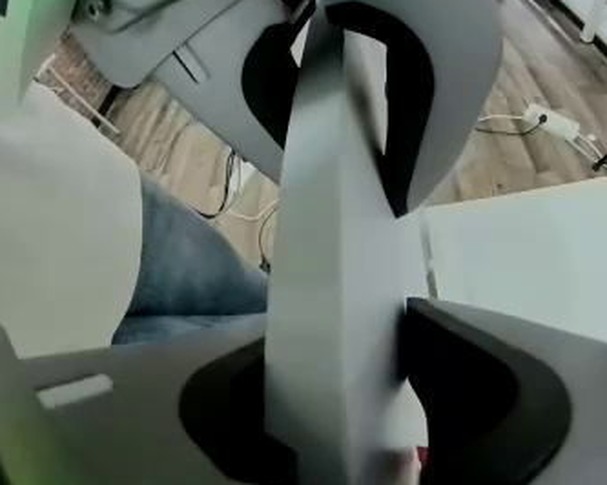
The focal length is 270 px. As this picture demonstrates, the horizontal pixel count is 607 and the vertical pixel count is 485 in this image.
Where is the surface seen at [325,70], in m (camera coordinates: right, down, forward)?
(0.004, -0.049, 0.070)

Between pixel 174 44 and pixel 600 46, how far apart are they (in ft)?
5.875

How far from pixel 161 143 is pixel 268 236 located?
1.018m

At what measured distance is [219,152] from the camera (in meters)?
1.328

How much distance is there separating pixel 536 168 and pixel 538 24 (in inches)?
39.66

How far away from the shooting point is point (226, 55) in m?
0.078

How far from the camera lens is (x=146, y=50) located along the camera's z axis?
0.077m

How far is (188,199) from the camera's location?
4.279ft

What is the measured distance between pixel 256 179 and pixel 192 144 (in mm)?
528

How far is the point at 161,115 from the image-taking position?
167.6 cm

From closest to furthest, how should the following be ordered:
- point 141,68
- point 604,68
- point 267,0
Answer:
point 267,0 → point 141,68 → point 604,68

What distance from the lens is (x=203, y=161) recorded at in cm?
135.3

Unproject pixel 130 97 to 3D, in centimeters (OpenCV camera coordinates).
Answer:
(-149.2, -106.9, 198.5)

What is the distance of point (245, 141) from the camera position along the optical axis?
0.106 m

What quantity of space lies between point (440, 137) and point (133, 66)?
116 mm

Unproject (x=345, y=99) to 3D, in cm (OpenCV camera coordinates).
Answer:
(1.0, -3.8, 6.6)

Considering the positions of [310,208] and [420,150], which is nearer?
[310,208]

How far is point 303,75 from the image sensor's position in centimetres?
7.3

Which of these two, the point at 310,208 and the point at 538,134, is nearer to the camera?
the point at 310,208

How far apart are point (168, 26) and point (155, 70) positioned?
21 millimetres

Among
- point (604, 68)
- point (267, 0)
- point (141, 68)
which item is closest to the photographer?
point (267, 0)

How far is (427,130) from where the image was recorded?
84mm
